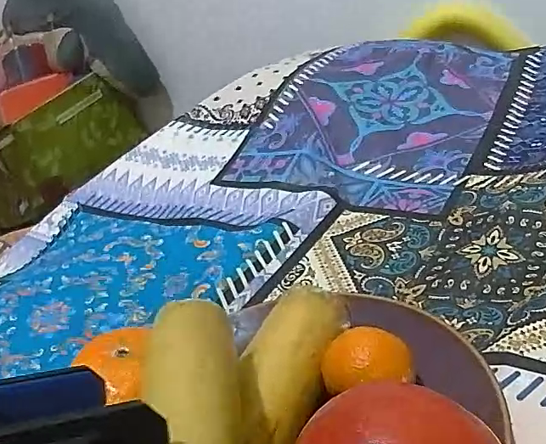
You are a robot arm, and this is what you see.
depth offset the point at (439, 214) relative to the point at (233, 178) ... -0.096 m
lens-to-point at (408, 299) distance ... 0.281 m
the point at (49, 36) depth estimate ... 1.424 m
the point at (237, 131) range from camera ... 0.479 m
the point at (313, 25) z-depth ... 1.296 m
